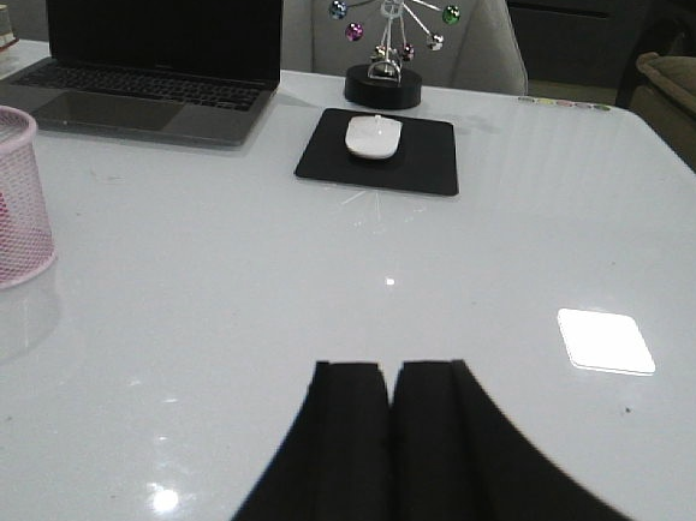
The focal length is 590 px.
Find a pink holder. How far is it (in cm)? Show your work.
Location: (28, 253)
Edges: (27, 115), (27, 279)
Apparent size = 279 - 115 = 164 px
True size ≈ 10.9 cm
Distance from the camera = focal length · true size / apparent size = 590 · 10.9 / 164 = 39.2 cm
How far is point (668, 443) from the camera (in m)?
0.342
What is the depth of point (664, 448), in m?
0.339
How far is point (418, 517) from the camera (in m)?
0.078
